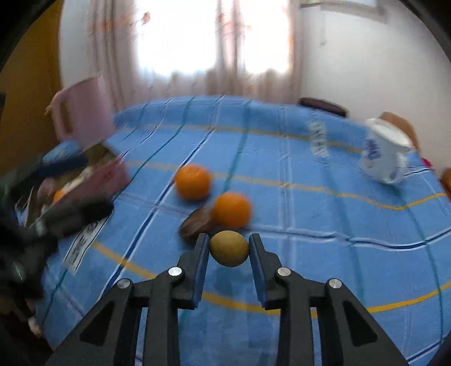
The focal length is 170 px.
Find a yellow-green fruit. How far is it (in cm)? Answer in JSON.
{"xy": [229, 248], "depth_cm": 11.0}
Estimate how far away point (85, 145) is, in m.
0.37
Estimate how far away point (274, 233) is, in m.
0.17
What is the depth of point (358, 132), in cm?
28.9
